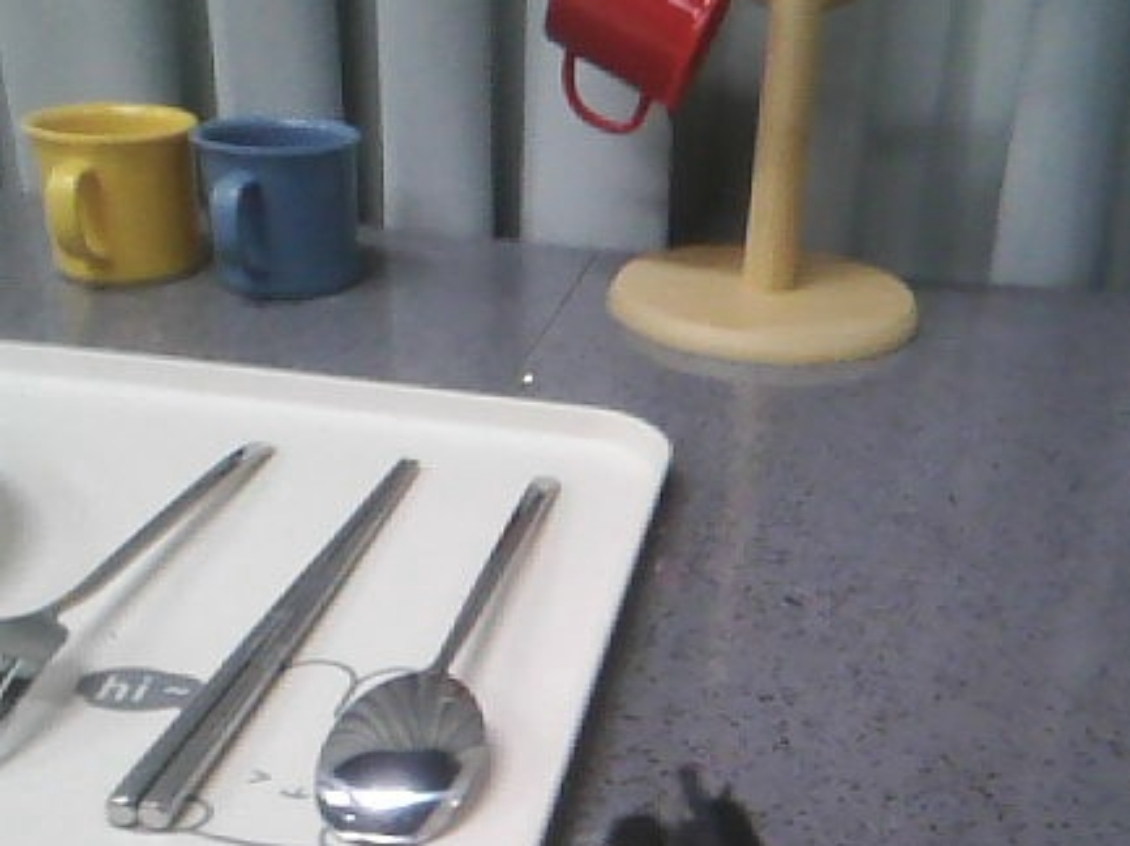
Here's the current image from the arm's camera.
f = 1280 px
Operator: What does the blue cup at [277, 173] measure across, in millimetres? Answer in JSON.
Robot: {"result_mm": 70}
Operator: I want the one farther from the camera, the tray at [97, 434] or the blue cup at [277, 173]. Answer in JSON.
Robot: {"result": "blue cup"}
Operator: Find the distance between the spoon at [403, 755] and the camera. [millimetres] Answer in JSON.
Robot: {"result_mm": 291}
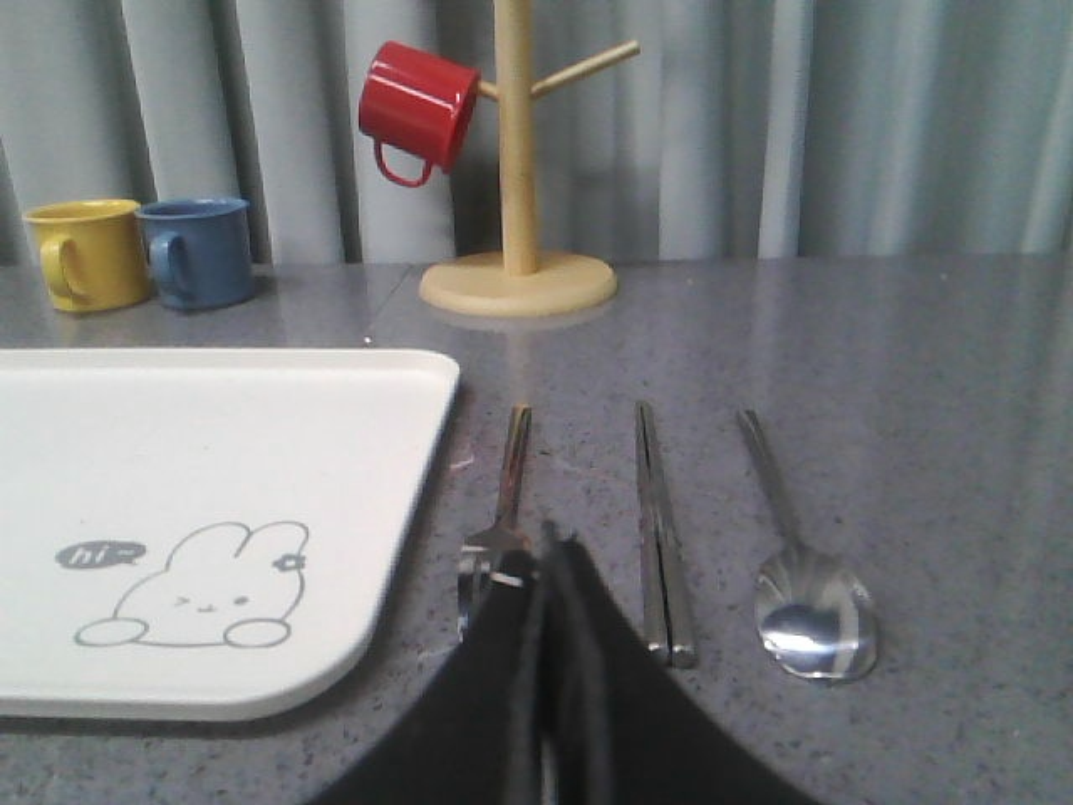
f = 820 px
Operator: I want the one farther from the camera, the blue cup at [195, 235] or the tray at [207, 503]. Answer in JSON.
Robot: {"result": "blue cup"}
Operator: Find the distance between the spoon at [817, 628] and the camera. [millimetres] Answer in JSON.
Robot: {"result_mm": 257}
